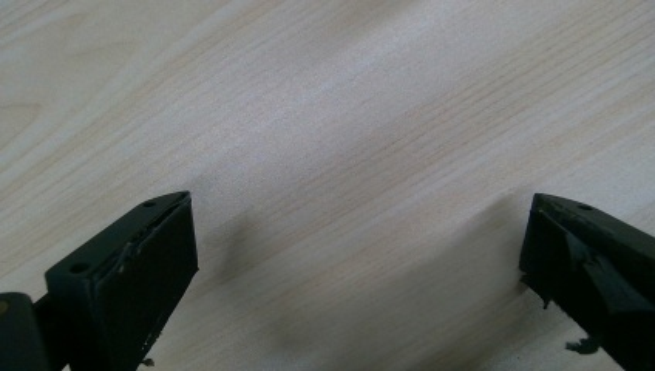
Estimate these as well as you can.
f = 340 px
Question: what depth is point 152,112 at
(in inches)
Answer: 4.7in

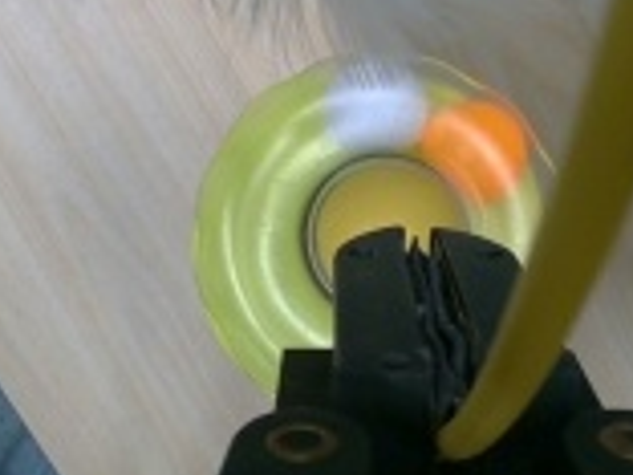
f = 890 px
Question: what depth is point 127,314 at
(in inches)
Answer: 14.0in

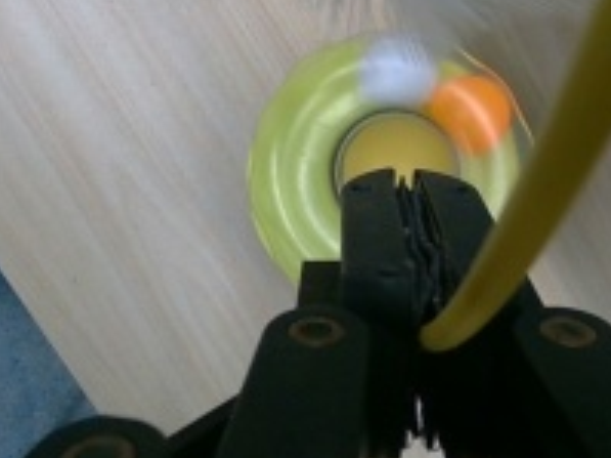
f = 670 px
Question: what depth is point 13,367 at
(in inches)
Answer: 12.7in

